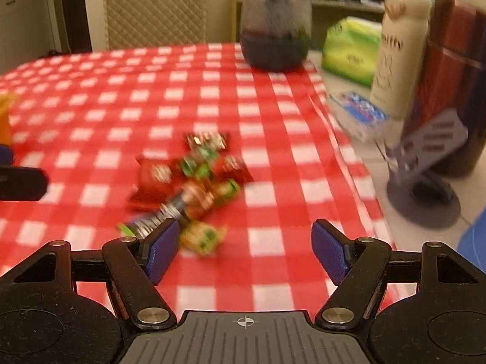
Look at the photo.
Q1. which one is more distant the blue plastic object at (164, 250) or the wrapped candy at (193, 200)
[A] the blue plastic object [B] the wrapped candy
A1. [B]

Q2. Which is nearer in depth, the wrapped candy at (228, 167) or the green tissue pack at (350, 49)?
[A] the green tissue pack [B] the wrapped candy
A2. [B]

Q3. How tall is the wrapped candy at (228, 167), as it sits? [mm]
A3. 16 mm

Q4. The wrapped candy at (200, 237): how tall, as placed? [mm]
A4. 16 mm

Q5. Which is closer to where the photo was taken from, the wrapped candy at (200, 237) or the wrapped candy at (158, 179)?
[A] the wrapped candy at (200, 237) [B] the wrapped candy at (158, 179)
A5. [A]

